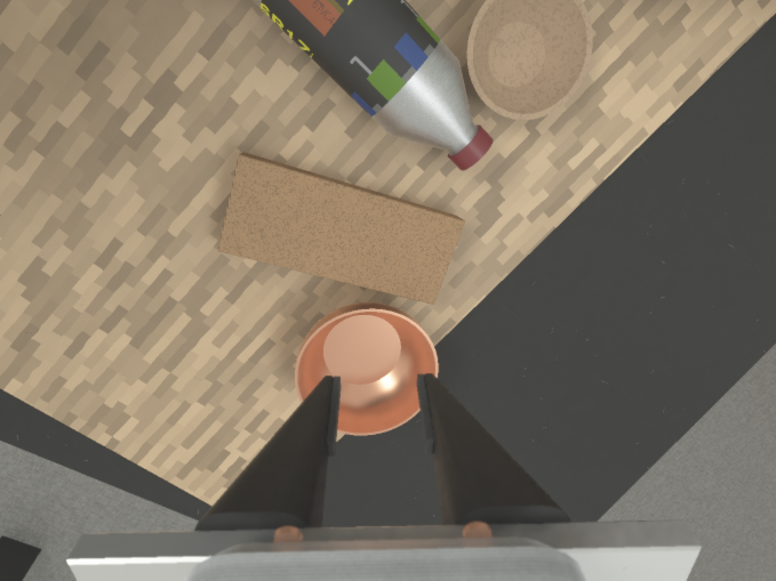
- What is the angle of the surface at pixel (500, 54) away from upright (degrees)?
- 90 degrees
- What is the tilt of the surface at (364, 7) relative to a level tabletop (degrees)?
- 9 degrees
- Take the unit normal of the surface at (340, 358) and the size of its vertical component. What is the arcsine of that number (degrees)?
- 90 degrees
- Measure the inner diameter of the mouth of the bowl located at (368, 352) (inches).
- 4.3 inches
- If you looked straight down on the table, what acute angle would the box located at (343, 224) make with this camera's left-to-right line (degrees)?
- 18 degrees
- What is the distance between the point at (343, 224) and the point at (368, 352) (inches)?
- 4.8 inches
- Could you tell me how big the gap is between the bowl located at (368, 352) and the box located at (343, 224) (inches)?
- 0.3 inches
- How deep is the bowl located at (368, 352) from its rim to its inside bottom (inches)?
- 1.6 inches
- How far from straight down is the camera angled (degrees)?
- 23 degrees
